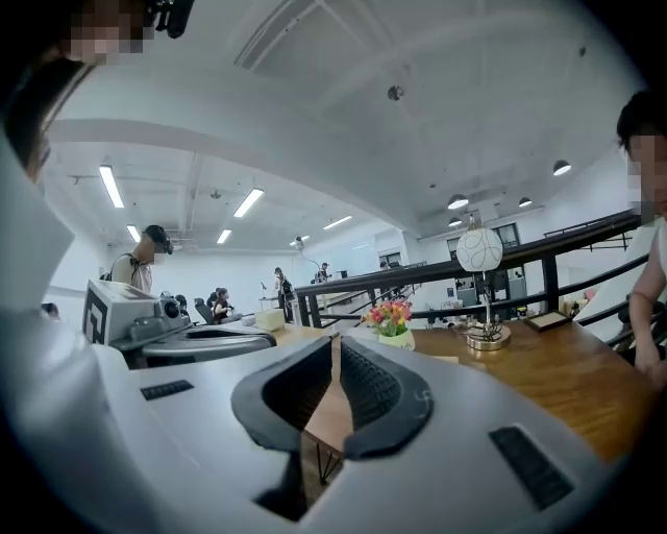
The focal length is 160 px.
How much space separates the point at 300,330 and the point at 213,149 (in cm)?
151.9

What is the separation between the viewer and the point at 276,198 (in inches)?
152.08

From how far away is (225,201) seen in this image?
11.318 ft

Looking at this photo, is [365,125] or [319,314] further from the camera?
[365,125]

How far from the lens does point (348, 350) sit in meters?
0.090

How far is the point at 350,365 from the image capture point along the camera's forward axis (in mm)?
86

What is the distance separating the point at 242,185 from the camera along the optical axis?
10.144ft

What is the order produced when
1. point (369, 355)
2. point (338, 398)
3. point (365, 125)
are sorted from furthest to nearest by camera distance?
point (365, 125) → point (338, 398) → point (369, 355)

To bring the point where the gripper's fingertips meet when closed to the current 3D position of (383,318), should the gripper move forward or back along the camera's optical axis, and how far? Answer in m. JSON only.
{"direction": "forward", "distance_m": 0.353}

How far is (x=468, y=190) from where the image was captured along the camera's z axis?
3.883 m

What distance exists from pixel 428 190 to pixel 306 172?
13.186 feet

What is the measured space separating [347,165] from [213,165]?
2.504 meters

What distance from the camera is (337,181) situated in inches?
75.59

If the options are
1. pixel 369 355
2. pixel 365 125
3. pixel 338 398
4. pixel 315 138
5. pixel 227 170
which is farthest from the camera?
pixel 227 170

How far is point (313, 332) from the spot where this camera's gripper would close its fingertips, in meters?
0.818

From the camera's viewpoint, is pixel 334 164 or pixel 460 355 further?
pixel 334 164

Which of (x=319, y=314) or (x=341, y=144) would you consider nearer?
(x=319, y=314)

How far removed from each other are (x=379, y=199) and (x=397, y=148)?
3.686 feet

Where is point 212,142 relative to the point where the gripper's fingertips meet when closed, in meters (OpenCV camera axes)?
(-0.917, -0.965, 0.735)

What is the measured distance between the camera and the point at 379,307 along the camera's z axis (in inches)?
19.93

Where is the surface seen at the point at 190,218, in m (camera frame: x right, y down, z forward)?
(-4.090, -1.248, 3.486)

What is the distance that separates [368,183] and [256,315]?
2.583 metres

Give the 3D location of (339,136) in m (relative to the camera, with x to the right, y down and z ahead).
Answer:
(0.086, -1.932, 2.035)

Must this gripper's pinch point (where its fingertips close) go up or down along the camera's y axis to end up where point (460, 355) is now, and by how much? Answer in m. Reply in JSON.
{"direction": "down", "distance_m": 0.220}

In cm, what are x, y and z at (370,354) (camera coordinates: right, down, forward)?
(2.1, 5.1, 8.0)

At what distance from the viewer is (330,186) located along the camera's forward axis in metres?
1.863

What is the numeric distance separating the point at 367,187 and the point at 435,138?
1.811 meters
